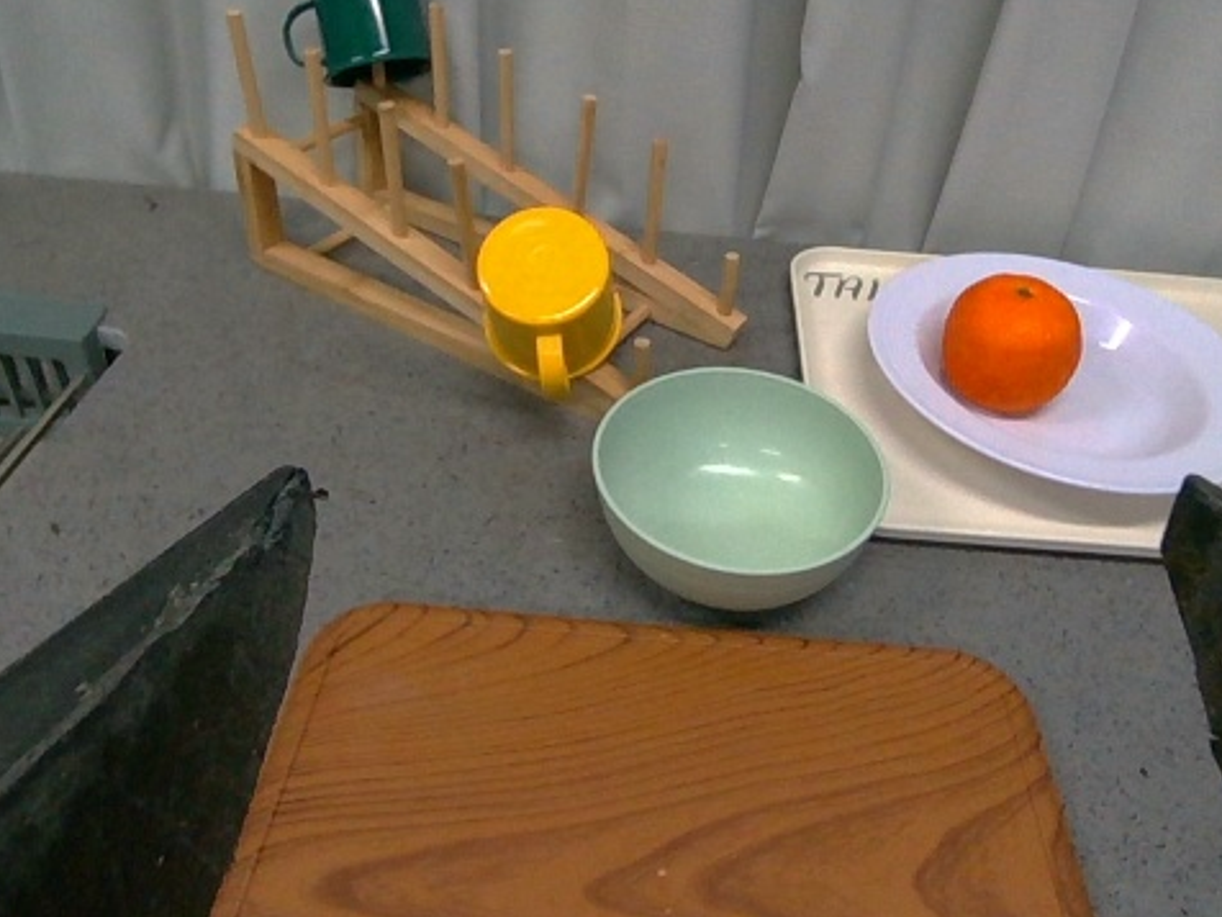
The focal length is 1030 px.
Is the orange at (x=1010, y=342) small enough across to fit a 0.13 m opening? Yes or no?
Yes
